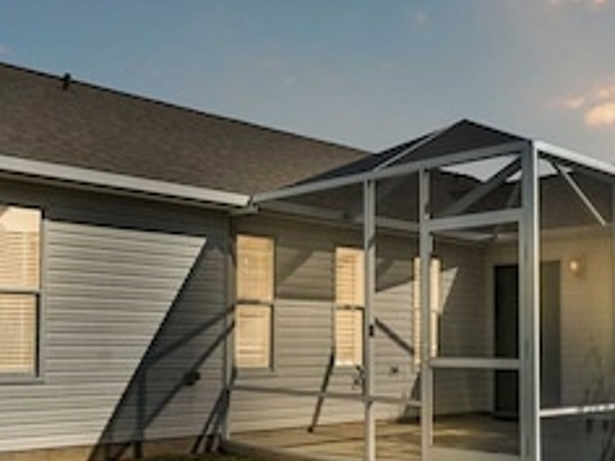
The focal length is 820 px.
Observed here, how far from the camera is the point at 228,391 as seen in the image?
877cm

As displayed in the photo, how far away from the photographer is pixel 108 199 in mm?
7961

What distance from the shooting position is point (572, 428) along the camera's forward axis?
9.73 meters

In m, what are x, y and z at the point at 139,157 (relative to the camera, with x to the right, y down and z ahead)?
(-1.78, -0.75, 8.60)

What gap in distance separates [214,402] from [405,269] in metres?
3.46

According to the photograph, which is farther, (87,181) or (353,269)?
(353,269)

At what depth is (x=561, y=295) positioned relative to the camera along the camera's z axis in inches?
438

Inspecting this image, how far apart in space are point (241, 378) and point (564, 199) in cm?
436

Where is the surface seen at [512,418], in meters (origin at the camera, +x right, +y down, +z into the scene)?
(2.83, 2.63, 11.36)

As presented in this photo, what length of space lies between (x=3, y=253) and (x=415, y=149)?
3.82 meters

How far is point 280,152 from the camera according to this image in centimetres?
1147

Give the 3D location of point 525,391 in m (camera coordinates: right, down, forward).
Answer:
(1.56, 1.18, 5.92)

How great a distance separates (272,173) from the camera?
10.1 meters

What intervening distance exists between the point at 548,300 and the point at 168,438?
18.9 feet

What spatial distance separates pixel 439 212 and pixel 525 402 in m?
3.89

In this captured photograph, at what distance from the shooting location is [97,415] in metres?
7.74

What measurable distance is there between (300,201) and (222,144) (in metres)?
2.32

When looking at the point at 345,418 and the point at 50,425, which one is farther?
the point at 345,418

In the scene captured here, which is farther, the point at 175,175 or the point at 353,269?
the point at 353,269

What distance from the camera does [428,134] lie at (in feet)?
25.3

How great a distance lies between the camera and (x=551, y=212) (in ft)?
33.4
